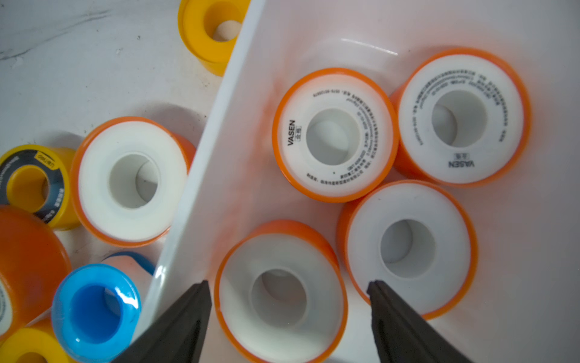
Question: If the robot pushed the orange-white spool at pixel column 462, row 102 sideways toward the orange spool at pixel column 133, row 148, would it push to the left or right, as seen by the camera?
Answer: left

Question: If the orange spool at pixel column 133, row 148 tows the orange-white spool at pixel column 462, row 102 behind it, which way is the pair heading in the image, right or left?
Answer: left

